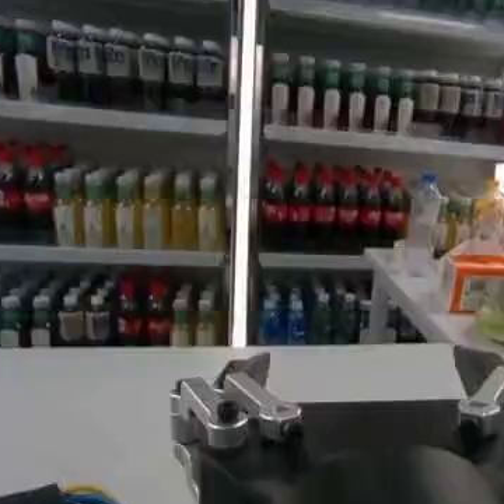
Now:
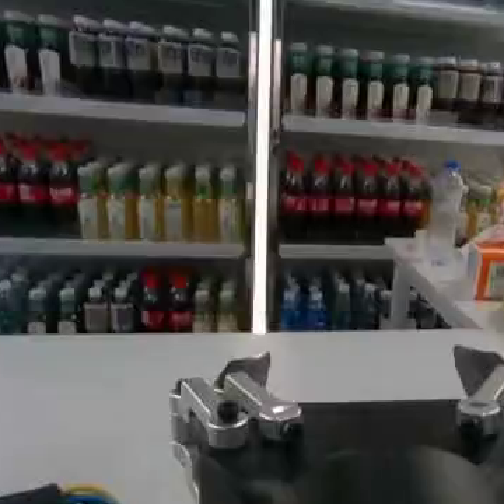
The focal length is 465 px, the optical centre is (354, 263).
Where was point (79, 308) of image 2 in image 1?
[53, 316]
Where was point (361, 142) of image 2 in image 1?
[343, 152]
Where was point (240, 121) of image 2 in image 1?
[220, 129]
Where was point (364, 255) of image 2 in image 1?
[343, 265]
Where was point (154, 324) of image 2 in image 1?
[131, 332]
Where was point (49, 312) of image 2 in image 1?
[22, 320]
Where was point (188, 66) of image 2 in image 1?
[168, 74]
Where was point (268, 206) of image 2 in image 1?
[248, 215]
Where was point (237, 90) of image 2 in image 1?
[218, 98]
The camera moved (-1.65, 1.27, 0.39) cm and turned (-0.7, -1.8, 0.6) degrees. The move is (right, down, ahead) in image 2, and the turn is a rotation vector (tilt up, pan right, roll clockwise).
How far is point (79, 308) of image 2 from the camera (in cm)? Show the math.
Same point in image 1: (53, 316)
Lens distortion: small
Without the rotation = (53, 316) rotated by (0.7, 1.8, -0.6) degrees = (74, 312)
Parallax in x = 74 - 79 = -5 px, too small to triangulate
Estimated depth ≈ 129.7 cm
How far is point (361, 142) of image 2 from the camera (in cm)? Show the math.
Same point in image 1: (343, 152)
Lens distortion: small
Without the rotation = (343, 152) rotated by (0.7, 1.8, -0.6) degrees = (356, 146)
Parallax in x = 356 - 361 = -5 px, too small to triangulate
Estimated depth ≈ 160.9 cm
